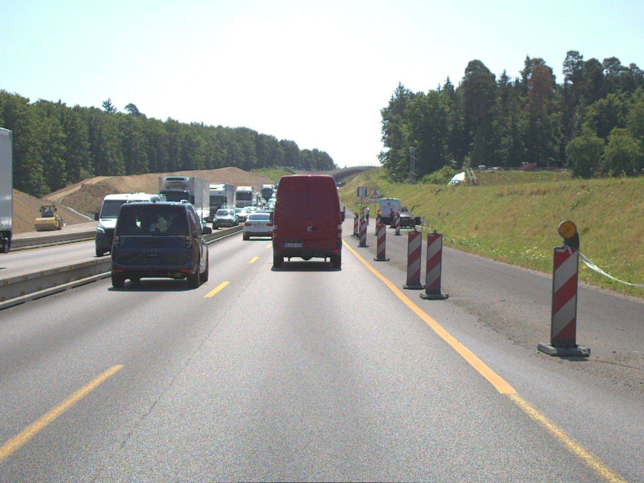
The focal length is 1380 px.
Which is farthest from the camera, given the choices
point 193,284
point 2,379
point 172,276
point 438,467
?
point 193,284

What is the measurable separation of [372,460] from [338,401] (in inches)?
116

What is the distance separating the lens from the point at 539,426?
1018 centimetres

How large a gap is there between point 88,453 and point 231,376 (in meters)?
4.38

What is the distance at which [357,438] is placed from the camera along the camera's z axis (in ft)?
31.0

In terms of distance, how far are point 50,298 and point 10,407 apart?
14.2m

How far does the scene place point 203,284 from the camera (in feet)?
91.5

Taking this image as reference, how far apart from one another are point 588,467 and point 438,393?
3769 millimetres

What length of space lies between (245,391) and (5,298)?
1056 cm

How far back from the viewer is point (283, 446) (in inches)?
364

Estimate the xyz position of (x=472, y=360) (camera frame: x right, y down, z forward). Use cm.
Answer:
(162, 127, 1481)

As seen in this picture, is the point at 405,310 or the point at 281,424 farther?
the point at 405,310

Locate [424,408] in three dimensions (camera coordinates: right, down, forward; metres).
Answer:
(0.82, 1.34, 11.11)

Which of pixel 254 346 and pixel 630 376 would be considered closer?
pixel 630 376

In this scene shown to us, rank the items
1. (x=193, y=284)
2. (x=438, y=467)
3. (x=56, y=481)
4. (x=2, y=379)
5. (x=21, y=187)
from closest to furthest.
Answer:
(x=56, y=481) < (x=438, y=467) < (x=2, y=379) < (x=193, y=284) < (x=21, y=187)

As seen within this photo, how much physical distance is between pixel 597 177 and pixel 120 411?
208ft

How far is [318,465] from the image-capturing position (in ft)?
28.2

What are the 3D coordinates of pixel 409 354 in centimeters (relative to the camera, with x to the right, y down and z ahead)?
(97, 125, 1532)

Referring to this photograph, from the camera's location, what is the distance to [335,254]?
124 feet

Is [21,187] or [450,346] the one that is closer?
[450,346]

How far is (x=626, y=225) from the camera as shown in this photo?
5052 cm

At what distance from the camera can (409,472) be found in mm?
8265

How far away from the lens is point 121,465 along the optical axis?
8.53m
